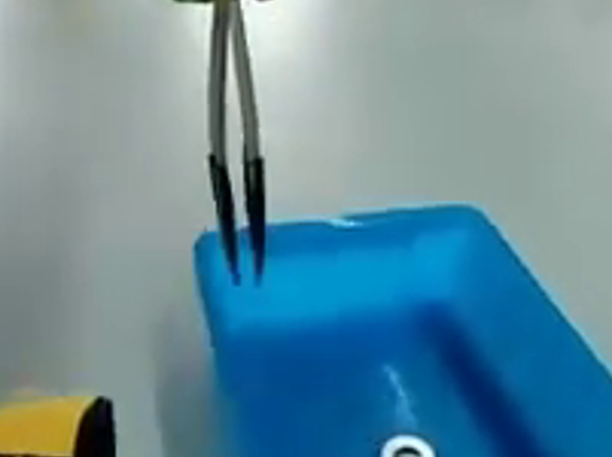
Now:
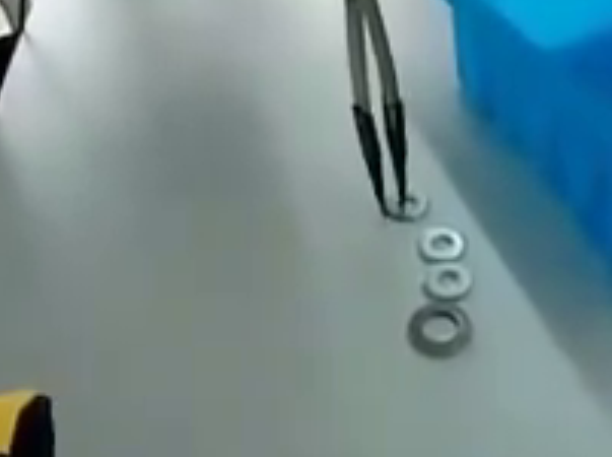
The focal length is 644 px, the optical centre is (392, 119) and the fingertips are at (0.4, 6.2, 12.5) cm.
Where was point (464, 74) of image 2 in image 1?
[215, 335]
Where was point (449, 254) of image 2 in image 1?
out of view
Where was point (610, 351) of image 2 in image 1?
out of view
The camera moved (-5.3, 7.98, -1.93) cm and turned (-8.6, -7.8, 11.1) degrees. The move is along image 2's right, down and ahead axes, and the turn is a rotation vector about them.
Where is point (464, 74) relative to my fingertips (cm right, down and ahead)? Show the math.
In image 1: (215, 335)
Lens distortion: too large to triangulate
Estimated depth ≈ 28.0 cm
Right of the camera = (x - centre x) * depth / focal length = (464 - 392) * 28.0 / 644 = 3.1 cm
Down from the camera = (y - centre y) * depth / focal length = (74 - 119) * 28.0 / 644 = -2.0 cm
Offset = (right, down, depth) - fingertips = (3.1, -2.0, 28.0) - (0.4, 6.2, 12.5) = (2.7, -8.2, 15.5) cm
Between the fingers? no
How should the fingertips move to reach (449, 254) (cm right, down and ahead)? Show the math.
In image 1: out of view, so can't triangulate
Estimated depth ≈ 21.0 cm
Right of the camera = (x - centre x) * depth / focal length = (449 - 392) * 21.0 / 644 = 1.9 cm
Down from the camera = (y - centre y) * depth / focal length = (254 - 119) * 21.0 / 644 = 4.4 cm
Offset = (right, down, depth) - fingertips = (1.9, 4.4, 21.0) - (0.4, 6.2, 12.5) = (1.5, -1.8, 8.5) cm
Between the fingers? no
